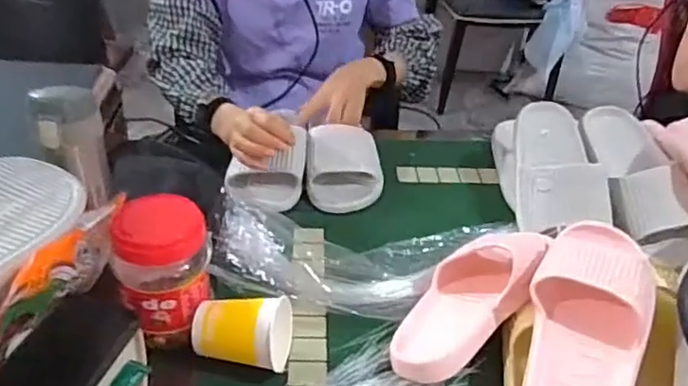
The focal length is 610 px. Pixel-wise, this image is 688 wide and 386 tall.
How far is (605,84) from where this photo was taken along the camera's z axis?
2.62 m

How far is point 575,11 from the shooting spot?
90.99 inches

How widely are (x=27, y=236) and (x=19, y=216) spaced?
0.02 meters

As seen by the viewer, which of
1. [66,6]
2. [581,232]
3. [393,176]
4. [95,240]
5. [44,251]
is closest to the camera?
[44,251]

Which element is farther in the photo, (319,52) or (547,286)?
(319,52)

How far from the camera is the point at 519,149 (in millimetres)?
835

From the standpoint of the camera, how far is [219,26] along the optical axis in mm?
1024

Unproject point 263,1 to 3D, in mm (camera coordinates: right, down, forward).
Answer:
(-133, -319, 1015)

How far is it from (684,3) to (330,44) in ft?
2.51

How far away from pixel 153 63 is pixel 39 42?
370 millimetres

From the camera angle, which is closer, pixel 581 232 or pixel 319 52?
pixel 581 232

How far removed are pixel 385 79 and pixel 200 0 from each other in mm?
330

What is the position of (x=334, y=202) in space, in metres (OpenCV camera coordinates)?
(-0.012, 0.014, 0.831)

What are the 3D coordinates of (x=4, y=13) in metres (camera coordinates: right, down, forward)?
(-0.674, -0.356, 1.214)

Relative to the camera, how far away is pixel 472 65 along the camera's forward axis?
276.4 cm

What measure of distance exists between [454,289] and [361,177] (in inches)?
9.46

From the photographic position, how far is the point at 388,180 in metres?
0.89

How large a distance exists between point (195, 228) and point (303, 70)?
1.767ft

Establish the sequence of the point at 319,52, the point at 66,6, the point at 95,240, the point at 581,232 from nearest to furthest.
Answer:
the point at 95,240 → the point at 581,232 → the point at 319,52 → the point at 66,6

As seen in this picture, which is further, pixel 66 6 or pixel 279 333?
pixel 66 6

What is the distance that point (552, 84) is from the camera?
2.49m

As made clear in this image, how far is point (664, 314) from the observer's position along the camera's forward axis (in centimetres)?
59.4

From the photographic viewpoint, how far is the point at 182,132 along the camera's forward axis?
0.95 metres
